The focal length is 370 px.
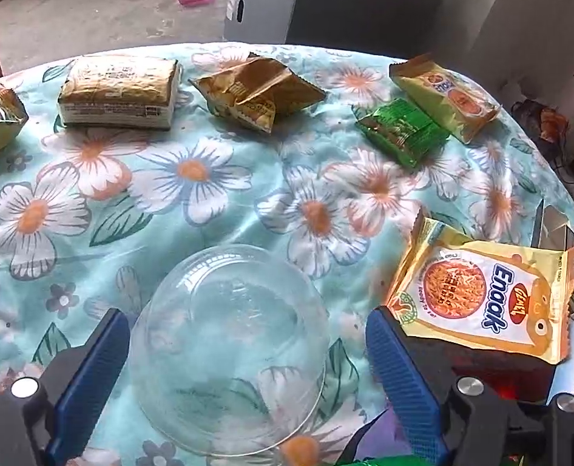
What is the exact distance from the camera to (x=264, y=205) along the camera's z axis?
0.199 meters

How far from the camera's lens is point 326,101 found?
27.5 centimetres

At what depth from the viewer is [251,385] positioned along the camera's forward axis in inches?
5.85

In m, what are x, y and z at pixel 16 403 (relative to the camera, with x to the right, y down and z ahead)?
(-0.056, 0.037, 0.057)

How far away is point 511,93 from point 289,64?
1.410 m

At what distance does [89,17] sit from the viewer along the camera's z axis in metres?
1.188

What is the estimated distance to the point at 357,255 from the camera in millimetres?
200

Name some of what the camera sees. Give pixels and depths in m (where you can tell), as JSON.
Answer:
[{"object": "upturned clear plastic bowl", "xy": [232, 347]}, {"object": "yellow Enaak wrapper", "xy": [485, 298], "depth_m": 0.166}, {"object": "flowered tabletop", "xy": [125, 196], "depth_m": 0.179}]

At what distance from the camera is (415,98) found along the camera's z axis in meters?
0.306

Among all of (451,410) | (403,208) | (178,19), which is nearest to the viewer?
(451,410)

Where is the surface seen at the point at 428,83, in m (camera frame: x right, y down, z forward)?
(0.131, -0.134, 0.304)

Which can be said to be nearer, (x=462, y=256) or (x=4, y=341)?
(x=4, y=341)

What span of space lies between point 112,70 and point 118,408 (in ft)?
0.660

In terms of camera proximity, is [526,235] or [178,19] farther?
[178,19]

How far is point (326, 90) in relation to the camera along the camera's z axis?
0.284m

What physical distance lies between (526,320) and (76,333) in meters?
0.207

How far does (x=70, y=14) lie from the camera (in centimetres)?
118.8

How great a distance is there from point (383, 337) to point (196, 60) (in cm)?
25.0
